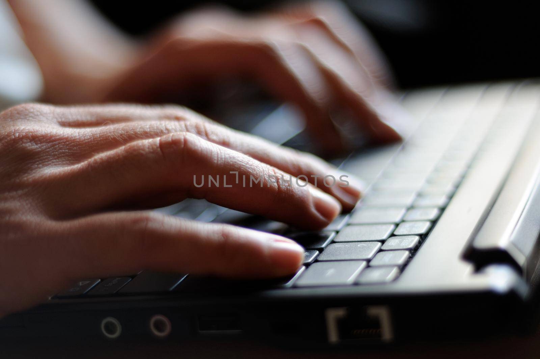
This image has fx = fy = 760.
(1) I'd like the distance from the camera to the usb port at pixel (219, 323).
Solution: 223 millimetres
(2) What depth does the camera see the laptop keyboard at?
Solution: 252 millimetres
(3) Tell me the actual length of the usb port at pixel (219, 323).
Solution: 12 millimetres
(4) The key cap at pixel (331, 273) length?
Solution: 20 millimetres
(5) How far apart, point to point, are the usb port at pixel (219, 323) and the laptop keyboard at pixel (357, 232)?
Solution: 58 millimetres
